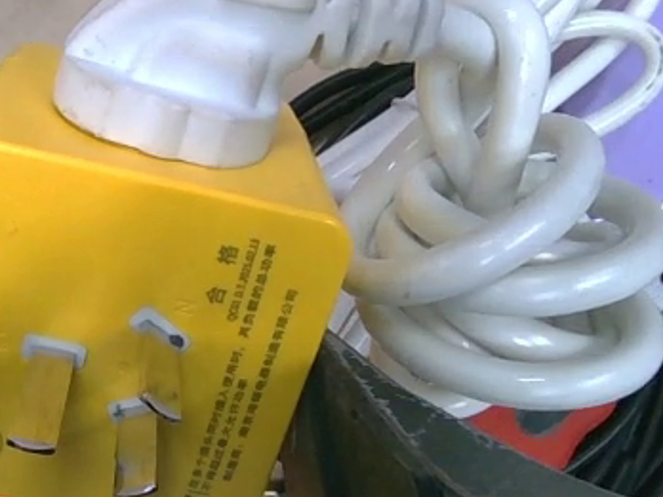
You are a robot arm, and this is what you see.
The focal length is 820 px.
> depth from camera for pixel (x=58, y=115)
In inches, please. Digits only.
4.4
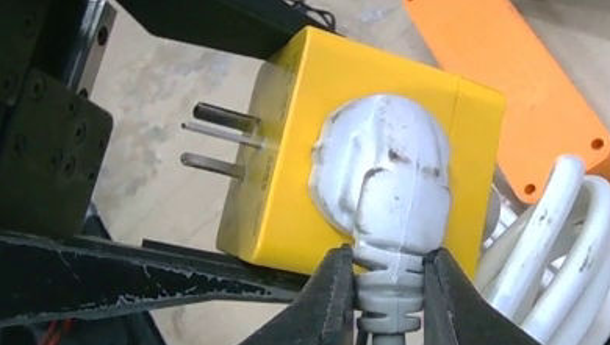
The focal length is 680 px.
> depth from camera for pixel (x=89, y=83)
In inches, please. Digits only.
8.0
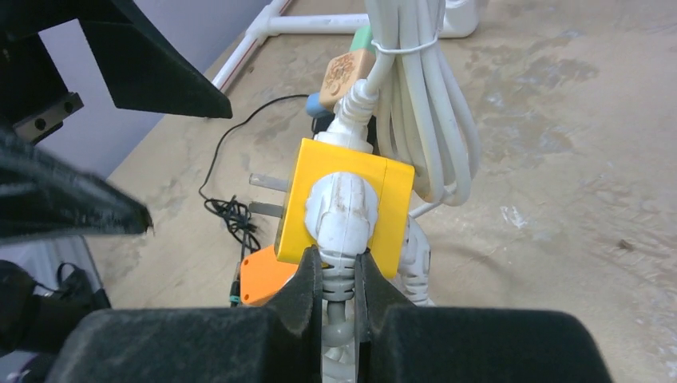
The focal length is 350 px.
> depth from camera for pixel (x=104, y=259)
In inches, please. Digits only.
20.0
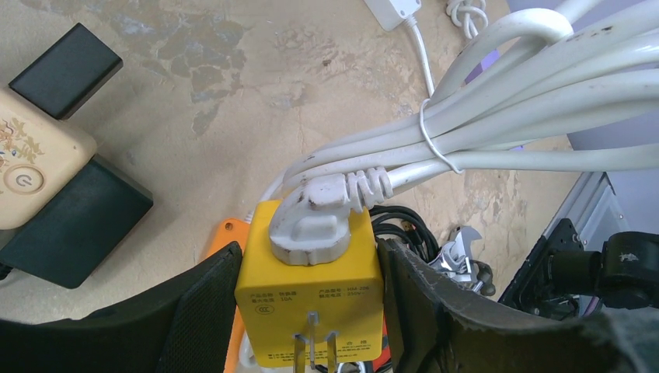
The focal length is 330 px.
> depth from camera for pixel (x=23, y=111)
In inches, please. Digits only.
6.3
